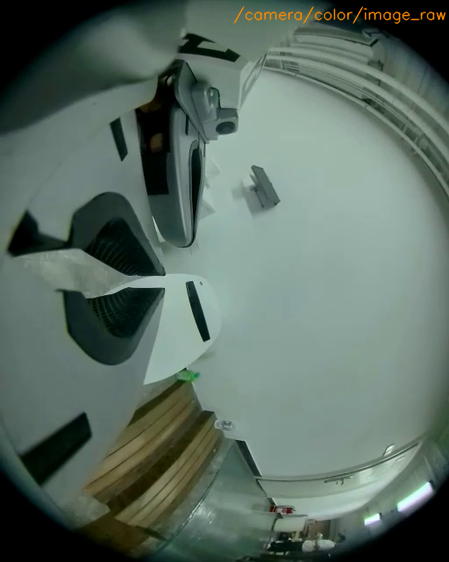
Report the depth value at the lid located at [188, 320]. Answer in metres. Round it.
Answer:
about 0.56m
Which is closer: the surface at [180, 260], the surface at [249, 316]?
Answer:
the surface at [249, 316]
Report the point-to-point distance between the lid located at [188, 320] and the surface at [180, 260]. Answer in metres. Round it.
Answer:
about 0.52m
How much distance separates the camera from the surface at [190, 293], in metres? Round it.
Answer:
about 0.61m
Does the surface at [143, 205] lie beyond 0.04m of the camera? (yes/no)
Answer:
yes
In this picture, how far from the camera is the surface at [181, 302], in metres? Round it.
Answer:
about 0.57m
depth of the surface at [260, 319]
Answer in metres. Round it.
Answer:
about 0.72m
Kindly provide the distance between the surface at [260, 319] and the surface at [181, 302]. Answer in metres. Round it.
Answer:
about 0.43m
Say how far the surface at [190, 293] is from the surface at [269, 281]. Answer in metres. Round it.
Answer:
about 0.42m
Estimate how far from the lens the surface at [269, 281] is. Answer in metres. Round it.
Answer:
about 0.71m
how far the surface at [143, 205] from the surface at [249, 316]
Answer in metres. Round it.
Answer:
about 0.74m
